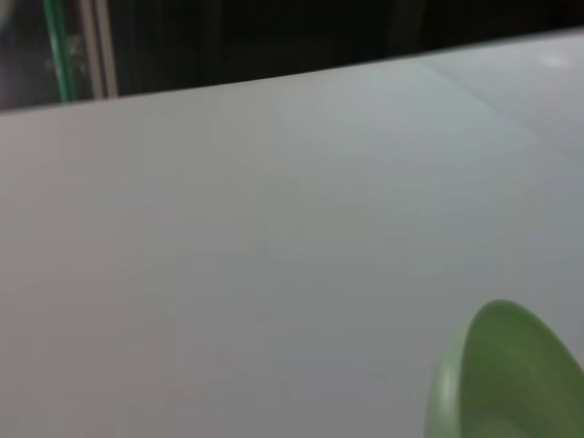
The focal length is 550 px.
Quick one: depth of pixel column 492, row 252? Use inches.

22

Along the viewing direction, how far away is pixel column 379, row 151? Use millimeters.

680

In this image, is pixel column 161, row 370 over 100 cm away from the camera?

no

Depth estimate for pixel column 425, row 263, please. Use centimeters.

53

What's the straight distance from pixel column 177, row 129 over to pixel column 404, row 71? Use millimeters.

385

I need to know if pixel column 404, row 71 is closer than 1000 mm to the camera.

yes

